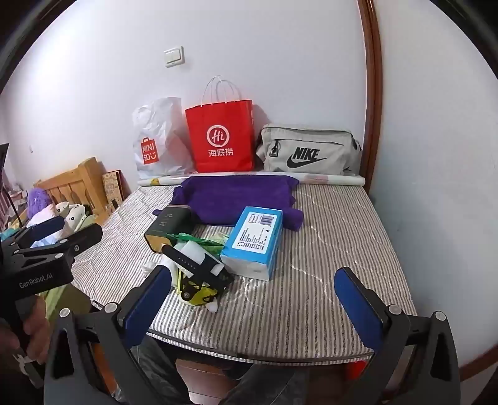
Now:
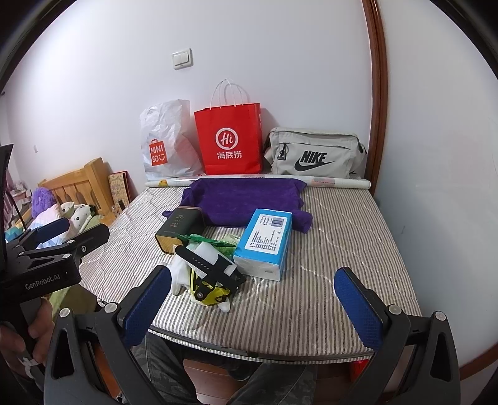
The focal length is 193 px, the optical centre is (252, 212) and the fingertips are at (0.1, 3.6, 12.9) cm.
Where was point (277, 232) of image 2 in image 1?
[266, 231]
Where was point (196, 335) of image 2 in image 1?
[183, 336]
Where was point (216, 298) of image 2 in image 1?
[204, 298]
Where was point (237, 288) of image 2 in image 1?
[224, 288]
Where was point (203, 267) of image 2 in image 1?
[190, 266]
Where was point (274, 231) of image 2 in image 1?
[263, 229]
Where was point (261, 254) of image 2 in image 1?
[249, 254]
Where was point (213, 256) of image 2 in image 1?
[200, 256]
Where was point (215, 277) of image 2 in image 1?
[202, 277]
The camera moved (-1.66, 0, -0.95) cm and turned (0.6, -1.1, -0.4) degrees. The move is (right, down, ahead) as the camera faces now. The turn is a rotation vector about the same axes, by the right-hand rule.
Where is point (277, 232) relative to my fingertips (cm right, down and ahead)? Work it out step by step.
Same point in image 1: (266, 231)
Lens distortion: small
Corrected for the turn = (266, 231) rotated by (-0.6, 1.1, 0.4) degrees = (270, 233)
Parallax in x = 270 - 277 = -7 px, too small to triangulate
Depth by eye ≈ 38.9 cm
Right of the camera ≈ 5.1 cm
Down from the camera ≈ 4.2 cm
Offset = (right, down, depth) - fingertips = (5.1, 4.2, 38.9) - (0.1, 3.6, 12.9) = (5.0, 0.6, 26.0) cm
Between the fingers? no
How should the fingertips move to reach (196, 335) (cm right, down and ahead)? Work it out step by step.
Same point in image 1: (183, 336)
Lens distortion: too large to triangulate
Depth by eye ≈ 27.6 cm
Right of the camera ≈ -9.9 cm
Down from the camera ≈ 21.6 cm
Offset = (right, down, depth) - fingertips = (-9.9, 21.6, 27.6) - (0.1, 3.6, 12.9) = (-10.0, 18.0, 14.7) cm
Between the fingers? no
